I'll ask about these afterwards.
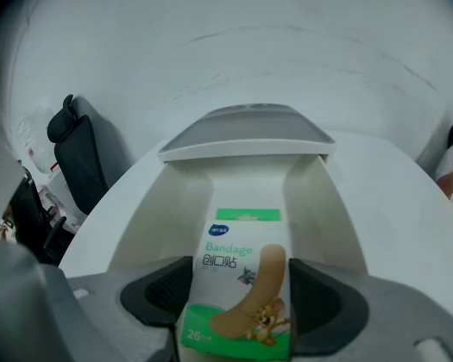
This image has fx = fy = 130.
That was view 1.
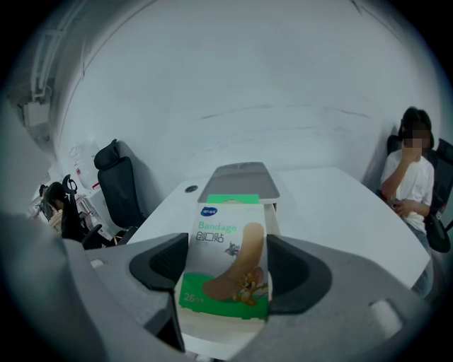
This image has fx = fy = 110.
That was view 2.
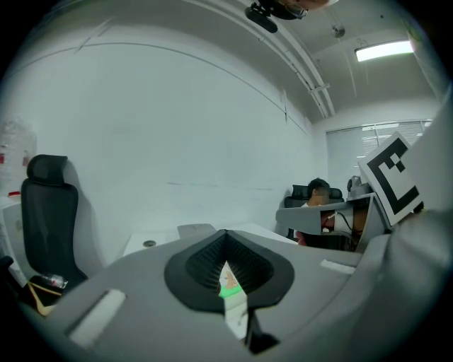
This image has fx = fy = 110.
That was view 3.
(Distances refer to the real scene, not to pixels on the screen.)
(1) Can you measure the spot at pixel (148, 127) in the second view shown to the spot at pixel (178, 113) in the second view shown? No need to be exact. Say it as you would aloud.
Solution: Nine inches.
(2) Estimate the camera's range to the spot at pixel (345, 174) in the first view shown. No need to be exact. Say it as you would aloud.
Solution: Eight inches.
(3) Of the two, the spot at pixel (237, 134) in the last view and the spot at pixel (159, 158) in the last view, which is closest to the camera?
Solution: The spot at pixel (159, 158) in the last view.
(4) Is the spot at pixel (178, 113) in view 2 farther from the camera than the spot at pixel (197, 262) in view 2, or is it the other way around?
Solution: The spot at pixel (178, 113) in view 2.
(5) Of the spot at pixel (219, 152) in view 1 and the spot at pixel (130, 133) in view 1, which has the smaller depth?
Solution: The spot at pixel (219, 152) in view 1.
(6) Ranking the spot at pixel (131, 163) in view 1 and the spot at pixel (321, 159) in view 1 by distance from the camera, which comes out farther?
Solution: The spot at pixel (131, 163) in view 1.
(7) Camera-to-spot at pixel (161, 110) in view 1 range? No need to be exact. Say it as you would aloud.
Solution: Eighteen inches.
